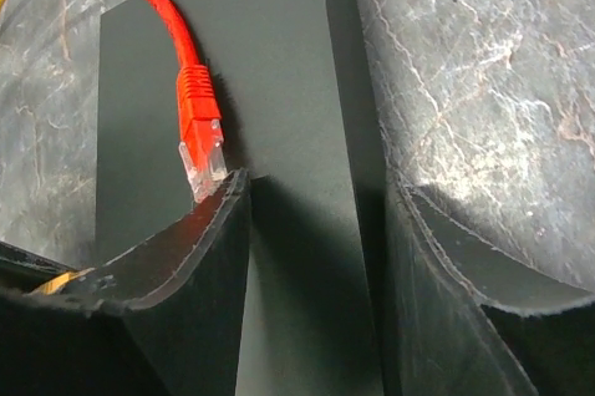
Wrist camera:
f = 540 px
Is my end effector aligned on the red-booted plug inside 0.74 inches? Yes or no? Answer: No.
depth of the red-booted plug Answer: That's 6.2 inches.
